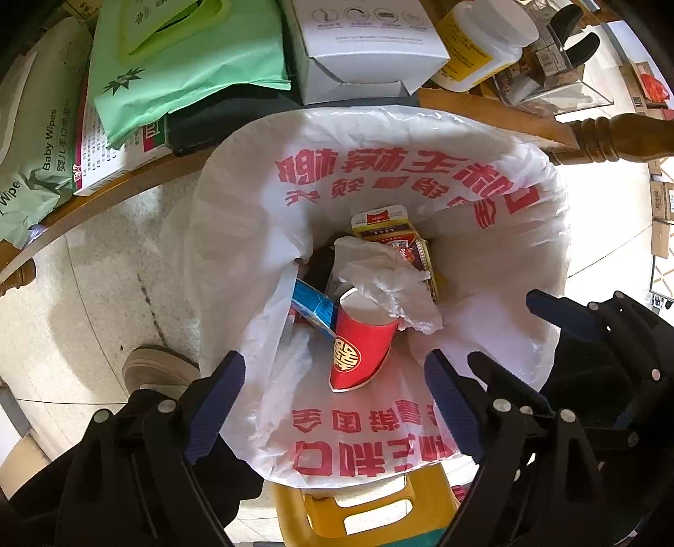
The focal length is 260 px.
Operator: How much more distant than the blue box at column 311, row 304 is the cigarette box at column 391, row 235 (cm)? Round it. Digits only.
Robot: 3
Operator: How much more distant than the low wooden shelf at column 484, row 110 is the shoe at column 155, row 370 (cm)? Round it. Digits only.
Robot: 14
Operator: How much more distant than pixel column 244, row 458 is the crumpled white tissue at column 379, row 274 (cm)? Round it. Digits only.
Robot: 9
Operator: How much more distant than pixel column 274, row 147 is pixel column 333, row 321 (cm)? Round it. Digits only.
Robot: 12
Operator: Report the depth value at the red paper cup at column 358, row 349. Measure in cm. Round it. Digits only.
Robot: 20
